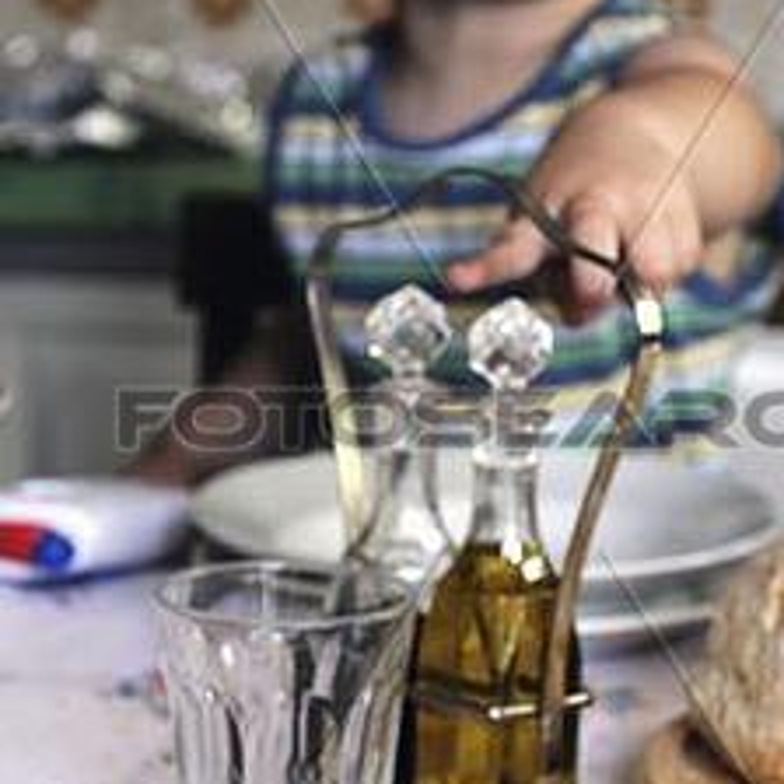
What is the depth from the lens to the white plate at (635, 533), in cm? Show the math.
Opposite edges: (191, 500), (776, 522)
True size across the view ≈ 24.2 cm
Apparent size = sqrt((776 - 191)^2 + (522 - 500)^2) = 585 px
Focal length ≈ 2650 px
Depth = focal length * true size / apparent size = 2650 * 24.2 / 585 = 109.6 cm
